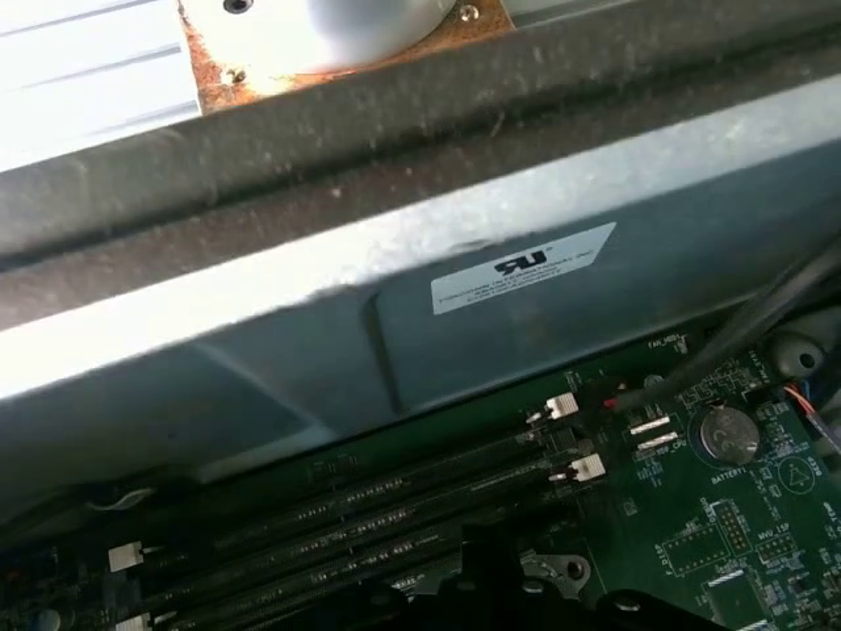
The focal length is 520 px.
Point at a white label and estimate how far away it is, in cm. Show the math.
Location: (519, 281)
Endpoints: (432, 298), (605, 242)
Apparent size = sqrt((605 - 432)^2 + (298 - 242)^2) = 182 px
Actual size ≈ 3.1 cm
Depth = focal length * actual size / apparent size = 520 * 3.1 / 182 = 8.9 cm
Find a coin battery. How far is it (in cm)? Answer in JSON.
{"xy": [722, 435], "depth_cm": 17.4}
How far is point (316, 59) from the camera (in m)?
0.240
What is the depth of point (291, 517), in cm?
17.1
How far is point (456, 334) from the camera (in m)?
0.110
